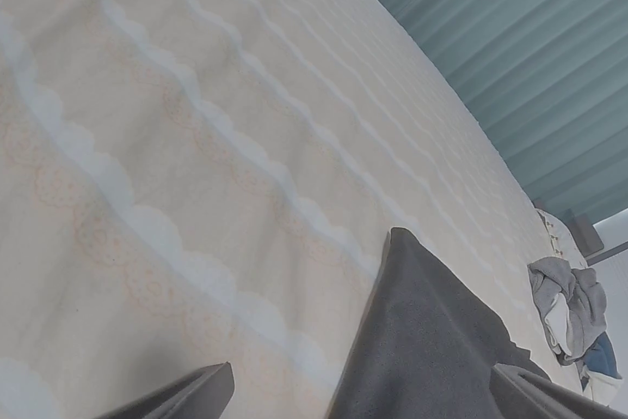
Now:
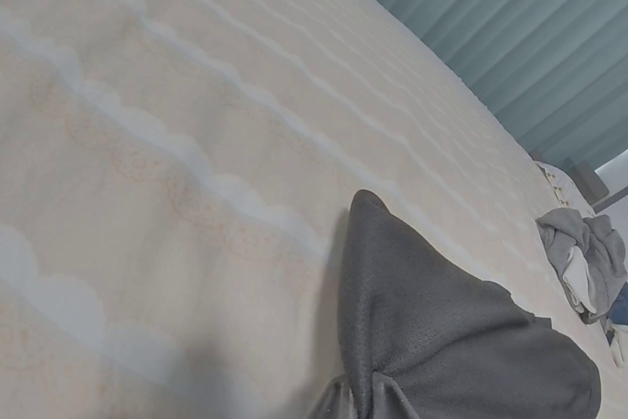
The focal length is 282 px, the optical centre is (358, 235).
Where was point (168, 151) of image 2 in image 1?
[269, 174]
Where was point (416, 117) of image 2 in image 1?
[437, 162]
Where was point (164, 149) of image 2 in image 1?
[266, 171]
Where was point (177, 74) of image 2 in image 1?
[270, 108]
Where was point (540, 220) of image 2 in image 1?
[531, 266]
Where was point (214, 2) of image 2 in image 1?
[290, 40]
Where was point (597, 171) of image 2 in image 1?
[595, 226]
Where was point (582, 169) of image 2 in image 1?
[580, 221]
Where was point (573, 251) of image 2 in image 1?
[557, 297]
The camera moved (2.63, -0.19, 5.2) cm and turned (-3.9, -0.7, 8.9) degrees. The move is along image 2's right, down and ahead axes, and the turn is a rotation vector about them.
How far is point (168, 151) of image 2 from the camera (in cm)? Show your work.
Match in image 1: (269, 174)
Lens distortion: too large to triangulate
Estimated depth ≈ 10.6 cm
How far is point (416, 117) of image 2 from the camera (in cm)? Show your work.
Match in image 1: (437, 162)
Lens distortion: too large to triangulate
Estimated depth ≈ 32.5 cm
